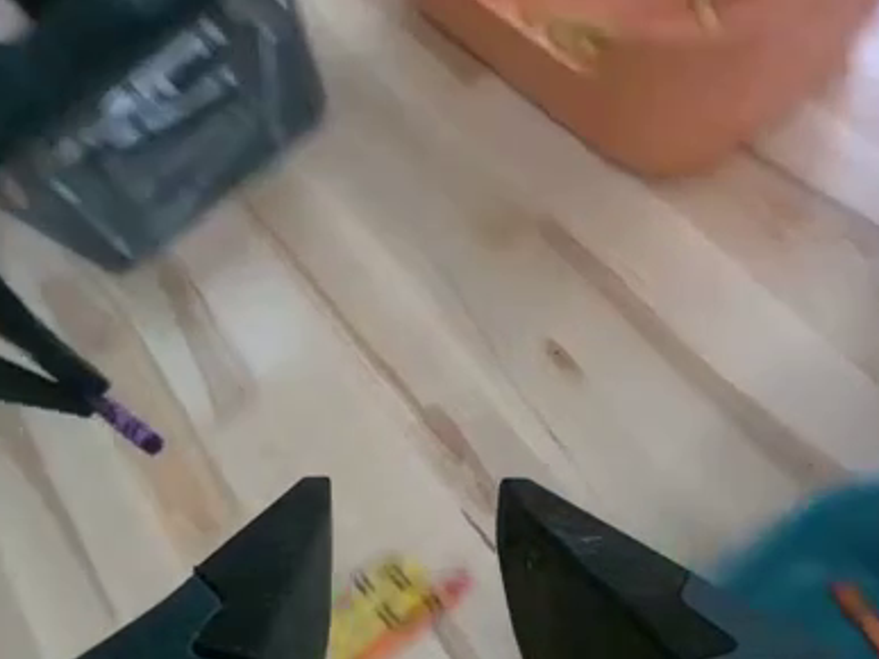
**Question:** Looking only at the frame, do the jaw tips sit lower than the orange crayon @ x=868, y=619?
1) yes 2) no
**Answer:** 2

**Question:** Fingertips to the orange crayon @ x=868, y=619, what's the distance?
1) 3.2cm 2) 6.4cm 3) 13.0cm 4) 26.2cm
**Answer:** 4

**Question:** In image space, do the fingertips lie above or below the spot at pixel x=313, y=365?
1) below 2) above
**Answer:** 1

